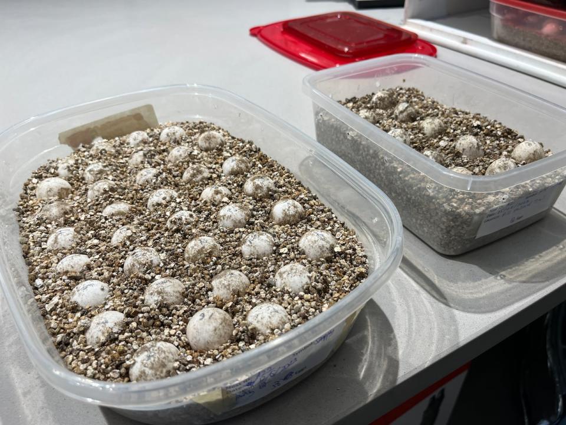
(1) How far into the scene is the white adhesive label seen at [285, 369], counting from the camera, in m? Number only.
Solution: 0.39
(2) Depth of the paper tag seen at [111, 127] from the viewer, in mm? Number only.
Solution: 639
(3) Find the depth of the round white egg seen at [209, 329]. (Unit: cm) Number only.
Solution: 42
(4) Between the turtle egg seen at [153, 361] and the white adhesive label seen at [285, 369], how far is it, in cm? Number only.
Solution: 8
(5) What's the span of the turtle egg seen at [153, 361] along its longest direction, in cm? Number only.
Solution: 3
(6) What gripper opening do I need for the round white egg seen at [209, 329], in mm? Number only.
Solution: 29
